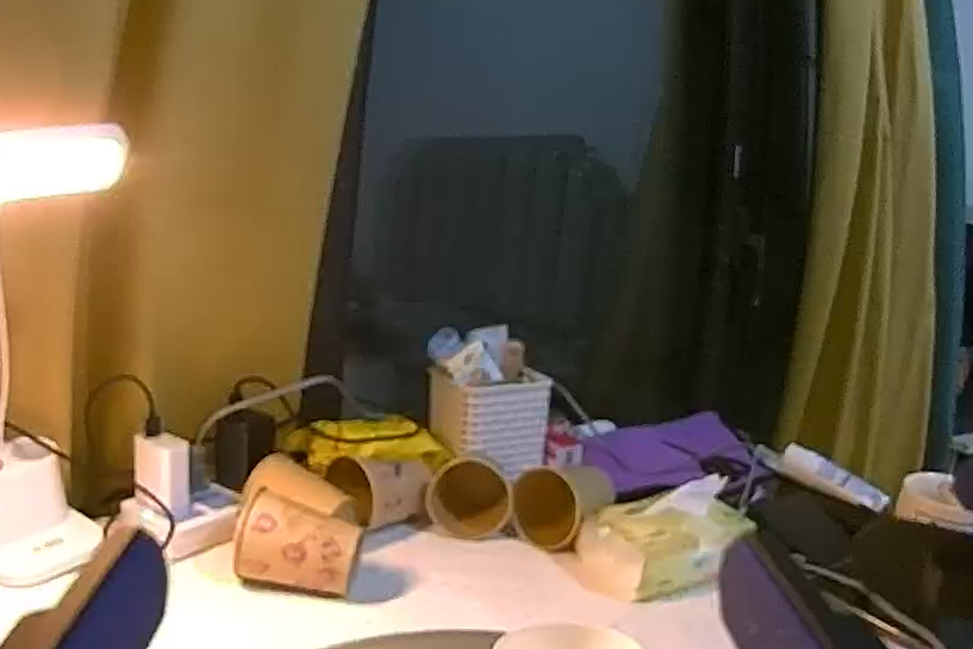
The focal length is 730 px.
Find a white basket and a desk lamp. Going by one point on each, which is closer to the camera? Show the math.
White basket: at (498, 422), depth ≈ 71.3 cm
Desk lamp: at (27, 535), depth ≈ 48.5 cm
Depths: 48.5 < 71.3
Closer to the camera: desk lamp
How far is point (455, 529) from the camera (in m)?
0.64
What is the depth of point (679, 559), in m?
0.52
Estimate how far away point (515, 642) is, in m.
0.33
